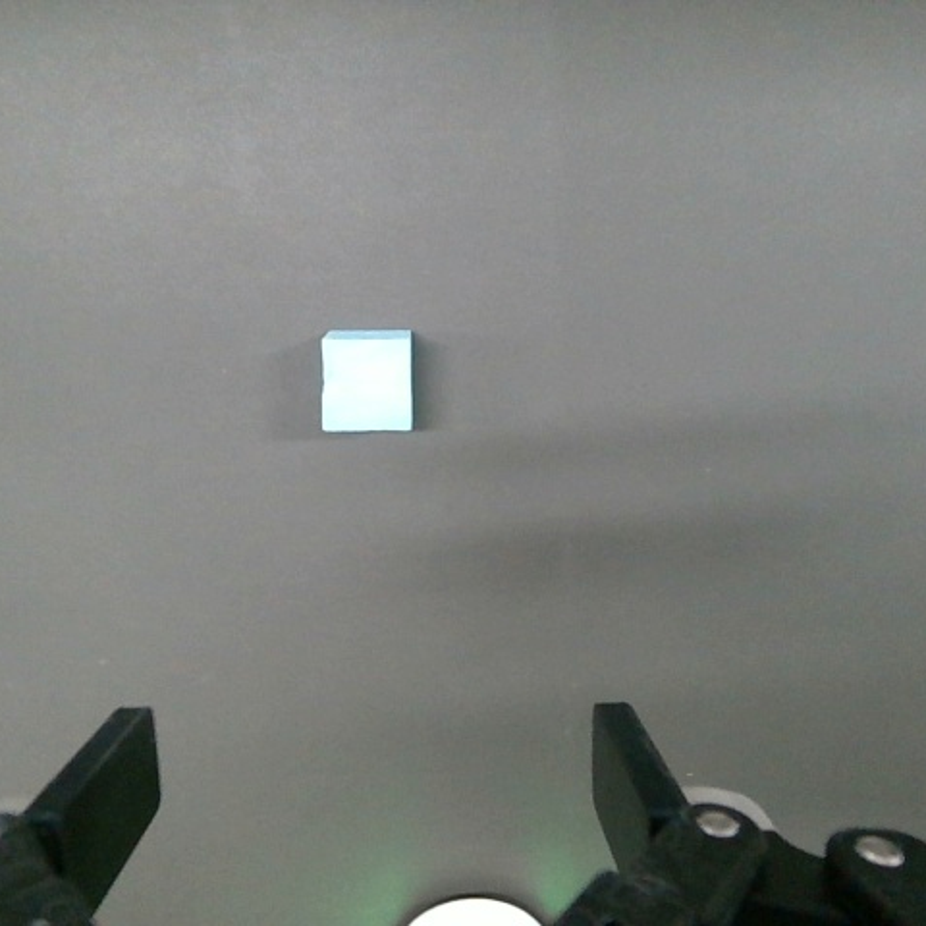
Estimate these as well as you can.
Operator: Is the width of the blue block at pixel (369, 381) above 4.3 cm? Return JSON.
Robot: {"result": true}
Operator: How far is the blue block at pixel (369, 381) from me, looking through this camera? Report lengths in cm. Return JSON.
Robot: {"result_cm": 48.8}
